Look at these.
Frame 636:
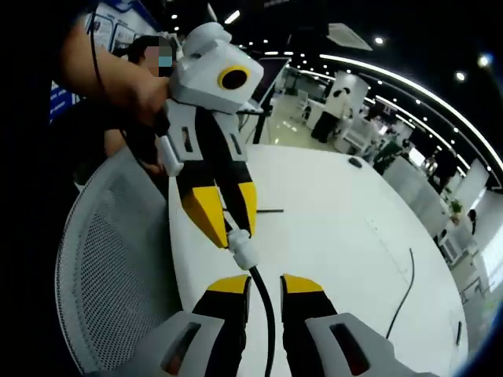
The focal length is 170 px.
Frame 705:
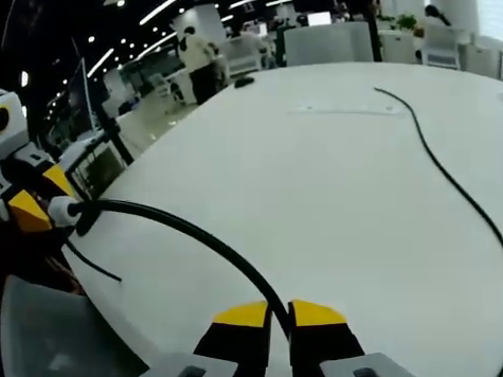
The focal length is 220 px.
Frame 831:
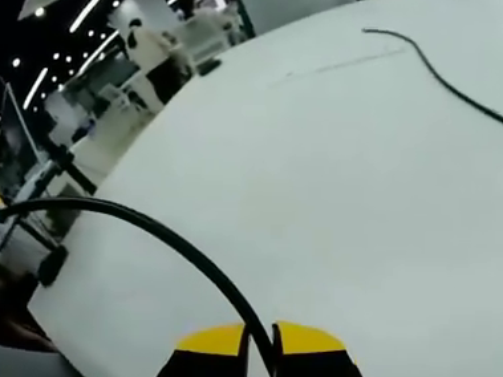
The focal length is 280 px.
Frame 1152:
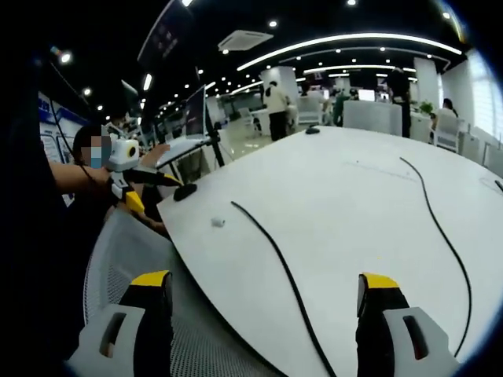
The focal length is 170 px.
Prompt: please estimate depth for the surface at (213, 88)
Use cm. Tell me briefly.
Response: It's roughly 503.8 centimetres from the lens.

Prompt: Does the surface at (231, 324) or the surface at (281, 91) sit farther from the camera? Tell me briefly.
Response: The surface at (281, 91), it's more distant.

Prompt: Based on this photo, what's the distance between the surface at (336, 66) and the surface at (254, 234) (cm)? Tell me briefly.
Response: It's about 664.7 centimetres.

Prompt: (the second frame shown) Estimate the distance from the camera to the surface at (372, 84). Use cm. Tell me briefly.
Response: I'd say 57.0 centimetres.

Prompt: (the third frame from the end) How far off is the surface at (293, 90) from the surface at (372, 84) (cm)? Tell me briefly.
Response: The distance is about 25.9 centimetres.

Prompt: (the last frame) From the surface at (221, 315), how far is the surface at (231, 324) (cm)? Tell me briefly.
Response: Approximately 2.6 centimetres.

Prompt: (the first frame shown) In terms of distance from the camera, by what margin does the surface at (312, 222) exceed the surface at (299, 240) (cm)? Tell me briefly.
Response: Just about 5.5 centimetres.

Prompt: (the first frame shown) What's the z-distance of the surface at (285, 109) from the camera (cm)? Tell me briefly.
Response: The surface at (285, 109) sits about 463.5 centimetres away.

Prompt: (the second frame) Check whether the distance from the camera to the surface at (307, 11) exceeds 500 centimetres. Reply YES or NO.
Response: NO

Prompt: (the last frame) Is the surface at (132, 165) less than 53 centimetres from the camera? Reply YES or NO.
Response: YES

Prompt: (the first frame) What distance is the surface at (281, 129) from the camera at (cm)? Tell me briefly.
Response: The camera is 338.1 centimetres from the surface at (281, 129).

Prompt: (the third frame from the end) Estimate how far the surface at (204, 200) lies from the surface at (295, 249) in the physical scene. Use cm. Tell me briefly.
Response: Approximately 18.8 centimetres.

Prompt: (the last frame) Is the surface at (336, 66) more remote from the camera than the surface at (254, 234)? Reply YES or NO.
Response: YES

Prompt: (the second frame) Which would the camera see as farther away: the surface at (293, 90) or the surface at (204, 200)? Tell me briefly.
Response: That would be the surface at (293, 90).

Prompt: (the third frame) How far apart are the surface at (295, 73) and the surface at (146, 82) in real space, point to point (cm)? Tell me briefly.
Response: It's about 403.8 centimetres.

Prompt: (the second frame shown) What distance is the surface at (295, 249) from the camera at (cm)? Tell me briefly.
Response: Roughly 24.4 centimetres.

